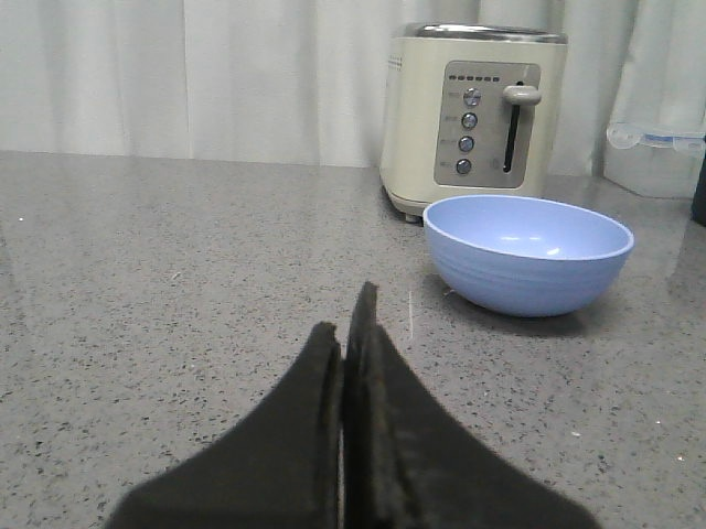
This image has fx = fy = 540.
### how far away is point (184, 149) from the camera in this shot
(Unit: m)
0.760 m

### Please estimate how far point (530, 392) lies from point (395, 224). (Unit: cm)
27.3 cm

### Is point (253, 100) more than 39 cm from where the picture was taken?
Yep

